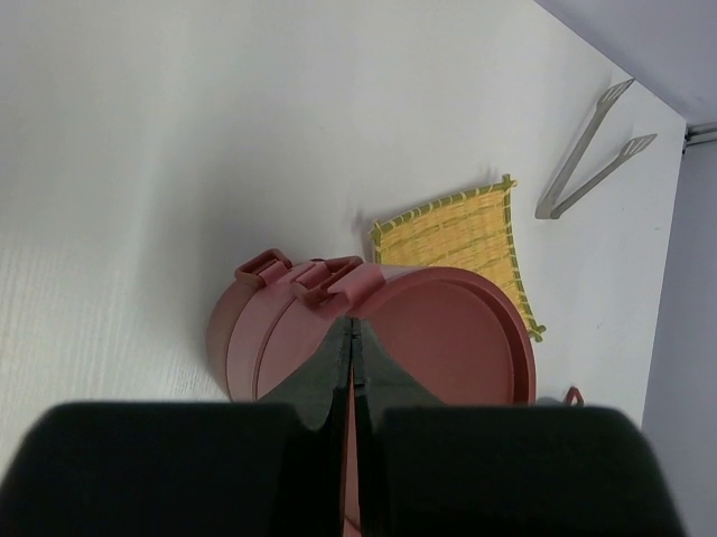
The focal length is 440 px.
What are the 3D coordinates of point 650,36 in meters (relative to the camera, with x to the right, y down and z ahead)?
(0.414, -0.338, 0.617)

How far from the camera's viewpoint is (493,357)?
25.0 cm

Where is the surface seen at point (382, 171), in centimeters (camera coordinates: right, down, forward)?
(2.4, -10.8, 46.8)

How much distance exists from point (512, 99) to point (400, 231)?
0.835 feet

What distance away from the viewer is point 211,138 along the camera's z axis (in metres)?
0.38

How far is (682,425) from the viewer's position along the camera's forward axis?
2.548ft

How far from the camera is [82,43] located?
0.33 m

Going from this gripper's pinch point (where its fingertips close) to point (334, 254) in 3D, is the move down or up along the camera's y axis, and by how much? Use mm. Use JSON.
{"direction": "up", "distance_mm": 38}

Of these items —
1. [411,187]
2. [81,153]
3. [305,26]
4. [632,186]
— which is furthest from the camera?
[632,186]

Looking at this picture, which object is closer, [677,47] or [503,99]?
[503,99]

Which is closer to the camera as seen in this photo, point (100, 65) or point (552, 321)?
point (100, 65)

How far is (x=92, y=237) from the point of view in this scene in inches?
13.25

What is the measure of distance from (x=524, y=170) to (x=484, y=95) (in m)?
0.11

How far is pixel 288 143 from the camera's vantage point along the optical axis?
1.355 ft

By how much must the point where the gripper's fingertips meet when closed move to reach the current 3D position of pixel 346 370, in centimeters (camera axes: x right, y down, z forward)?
(-0.1, 0.3, -5.2)

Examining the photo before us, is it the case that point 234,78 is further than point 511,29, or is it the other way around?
point 511,29

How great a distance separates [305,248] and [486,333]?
227 mm

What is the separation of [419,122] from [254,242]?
0.762ft

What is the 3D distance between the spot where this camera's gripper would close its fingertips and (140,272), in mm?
272

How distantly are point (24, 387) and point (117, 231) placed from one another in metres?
0.13

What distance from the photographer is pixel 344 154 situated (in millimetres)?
443

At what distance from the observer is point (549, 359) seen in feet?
2.05

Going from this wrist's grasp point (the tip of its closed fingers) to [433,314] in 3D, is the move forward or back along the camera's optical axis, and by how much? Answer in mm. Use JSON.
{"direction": "forward", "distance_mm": 74}

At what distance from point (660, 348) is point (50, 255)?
958 millimetres

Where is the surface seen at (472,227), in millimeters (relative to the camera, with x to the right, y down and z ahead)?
(135, -55, 529)

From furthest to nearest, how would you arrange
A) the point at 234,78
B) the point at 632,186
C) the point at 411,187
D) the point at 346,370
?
the point at 632,186 > the point at 411,187 > the point at 234,78 > the point at 346,370

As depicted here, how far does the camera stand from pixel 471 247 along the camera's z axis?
20.91 inches
